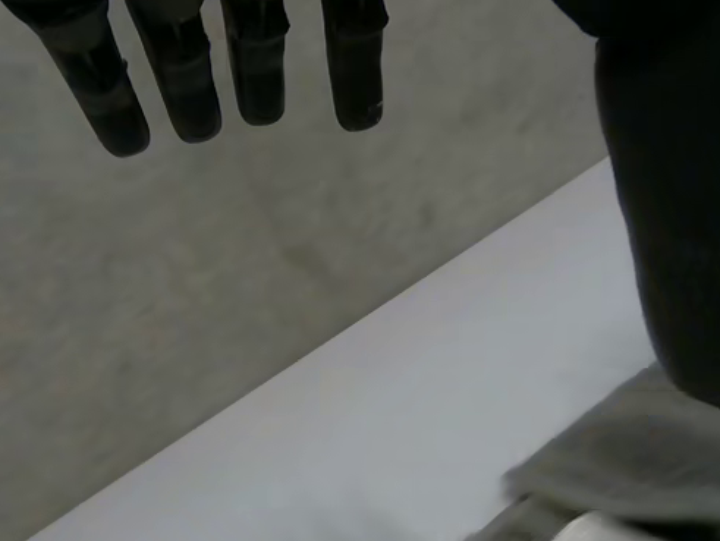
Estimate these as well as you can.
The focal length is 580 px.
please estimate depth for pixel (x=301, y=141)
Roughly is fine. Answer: About 0.70 meters
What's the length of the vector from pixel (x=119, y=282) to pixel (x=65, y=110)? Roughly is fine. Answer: About 0.18 meters
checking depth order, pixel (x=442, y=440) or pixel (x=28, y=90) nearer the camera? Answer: Pixel (x=442, y=440)
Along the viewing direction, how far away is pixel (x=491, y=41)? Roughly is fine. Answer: About 0.81 meters
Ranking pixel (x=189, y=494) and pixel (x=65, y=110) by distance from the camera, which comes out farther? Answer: Pixel (x=65, y=110)
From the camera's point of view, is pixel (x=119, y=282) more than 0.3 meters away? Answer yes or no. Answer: Yes
